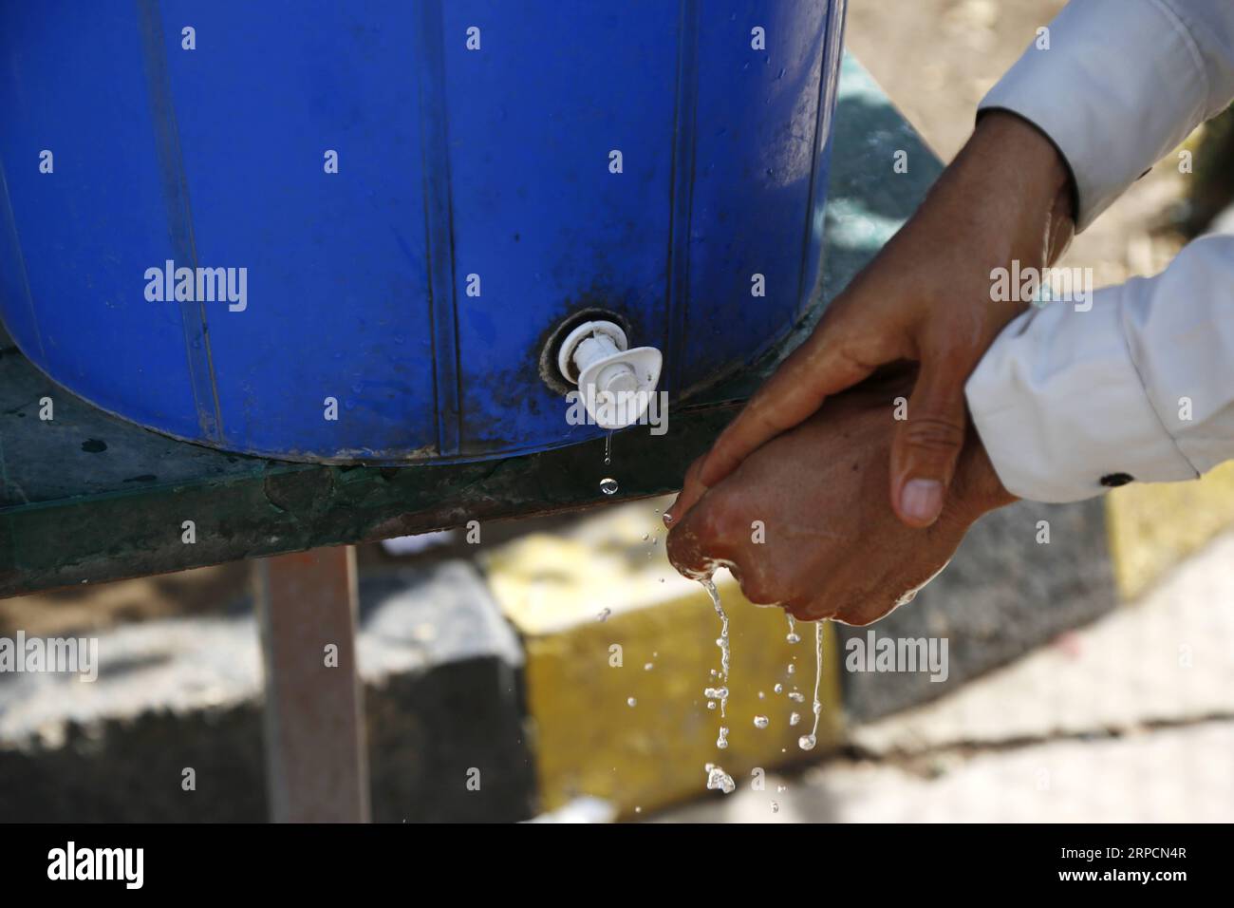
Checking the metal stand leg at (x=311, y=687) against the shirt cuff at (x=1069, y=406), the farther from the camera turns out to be the metal stand leg.
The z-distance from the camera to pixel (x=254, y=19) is 0.923 m.
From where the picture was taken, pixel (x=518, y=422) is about 1.035 m away.
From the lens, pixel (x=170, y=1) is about 0.926 m away.
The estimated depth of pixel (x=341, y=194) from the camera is 0.956 m.
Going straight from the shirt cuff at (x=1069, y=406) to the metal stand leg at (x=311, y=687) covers 0.637 m.
